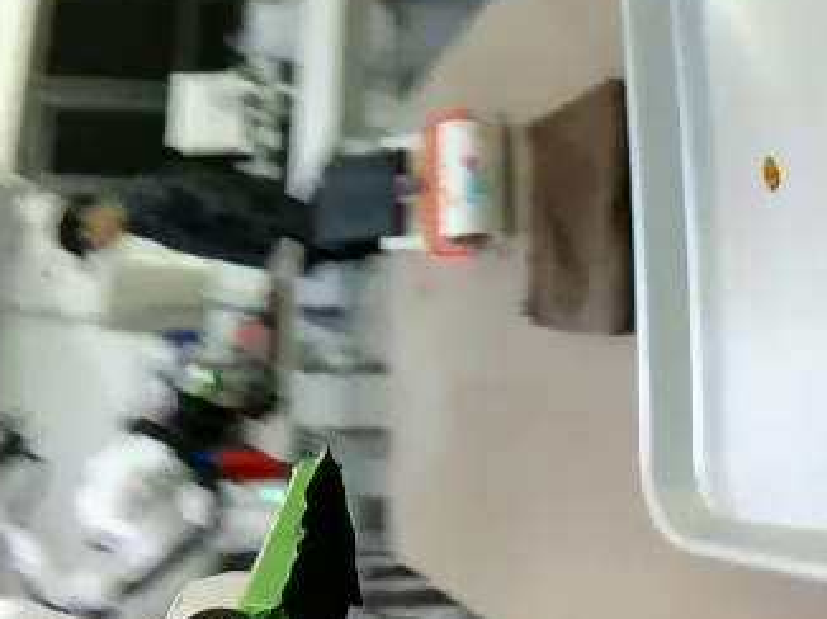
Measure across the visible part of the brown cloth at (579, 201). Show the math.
Actual size ≈ 16.0 cm
Edges: (579, 97), (579, 331)
Apparent size = 331 − 97 = 234 px
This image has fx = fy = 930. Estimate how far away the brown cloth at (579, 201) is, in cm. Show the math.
Distance from the camera = focal length × actual size / apparent size = 930 × 16.0 / 234 = 63.6 cm
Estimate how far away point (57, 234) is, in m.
2.67
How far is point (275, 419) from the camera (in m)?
2.38
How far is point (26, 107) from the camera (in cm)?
571.2
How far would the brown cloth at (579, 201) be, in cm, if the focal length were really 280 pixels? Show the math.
Distance from the camera = focal length × actual size / apparent size = 280 × 16.0 / 234 = 19.1 cm
